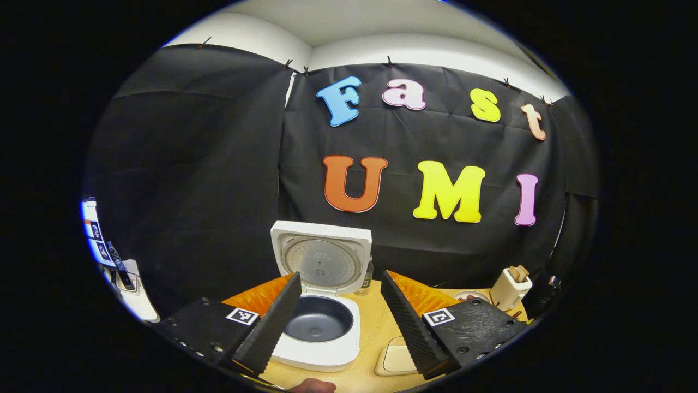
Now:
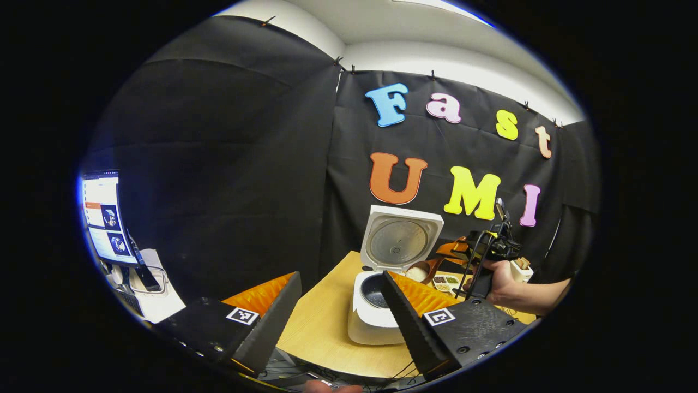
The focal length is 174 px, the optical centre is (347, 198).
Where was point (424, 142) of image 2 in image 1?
[383, 137]
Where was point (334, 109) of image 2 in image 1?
[284, 115]
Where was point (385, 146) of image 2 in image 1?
[340, 147]
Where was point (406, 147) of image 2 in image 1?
[363, 145]
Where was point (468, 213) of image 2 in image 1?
[445, 216]
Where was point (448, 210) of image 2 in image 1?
[419, 215]
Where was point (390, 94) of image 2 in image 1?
[342, 89]
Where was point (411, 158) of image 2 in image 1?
[368, 157]
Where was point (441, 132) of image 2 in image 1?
[403, 123]
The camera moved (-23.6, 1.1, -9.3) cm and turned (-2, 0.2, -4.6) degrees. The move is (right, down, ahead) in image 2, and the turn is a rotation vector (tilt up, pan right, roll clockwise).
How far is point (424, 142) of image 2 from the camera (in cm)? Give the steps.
In image 1: (383, 137)
Lens distortion: too large to triangulate
Depth by eye: about 85.9 cm
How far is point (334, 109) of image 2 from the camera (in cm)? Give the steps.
In image 1: (284, 115)
Lens distortion: too large to triangulate
Depth by eye: about 94.8 cm
